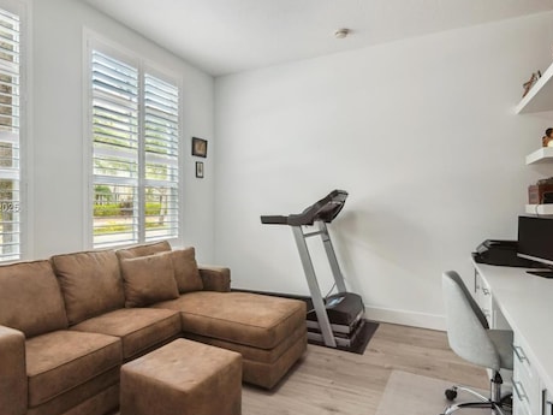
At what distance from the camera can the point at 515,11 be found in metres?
3.34

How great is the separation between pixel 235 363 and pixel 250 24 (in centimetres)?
304

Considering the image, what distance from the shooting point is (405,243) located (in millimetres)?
3865

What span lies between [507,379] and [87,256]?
3221 millimetres

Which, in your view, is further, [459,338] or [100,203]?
[100,203]

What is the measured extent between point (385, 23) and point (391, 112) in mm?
881

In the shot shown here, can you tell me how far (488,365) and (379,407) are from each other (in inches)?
28.9

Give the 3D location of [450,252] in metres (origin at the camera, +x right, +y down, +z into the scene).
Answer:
(1.74, 0.45, 3.70)

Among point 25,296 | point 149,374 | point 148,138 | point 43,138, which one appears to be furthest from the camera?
point 148,138

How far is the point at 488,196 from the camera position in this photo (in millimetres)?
3562

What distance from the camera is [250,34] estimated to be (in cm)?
363

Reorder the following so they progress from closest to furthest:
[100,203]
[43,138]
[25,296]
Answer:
[25,296] < [43,138] < [100,203]

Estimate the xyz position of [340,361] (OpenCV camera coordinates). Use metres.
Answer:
(0.52, 1.28, 2.97)

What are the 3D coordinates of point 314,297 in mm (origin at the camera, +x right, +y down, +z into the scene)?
(335, 826, 3250)

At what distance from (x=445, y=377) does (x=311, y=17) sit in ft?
10.7

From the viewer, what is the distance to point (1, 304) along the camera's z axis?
1985 millimetres

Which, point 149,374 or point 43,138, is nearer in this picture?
point 149,374

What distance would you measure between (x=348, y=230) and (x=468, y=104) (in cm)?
174

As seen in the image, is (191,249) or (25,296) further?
(191,249)

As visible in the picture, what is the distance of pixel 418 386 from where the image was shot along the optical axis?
2.59 metres

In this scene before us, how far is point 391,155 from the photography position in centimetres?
392

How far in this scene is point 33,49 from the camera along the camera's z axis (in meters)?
2.56

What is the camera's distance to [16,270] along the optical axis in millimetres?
2187
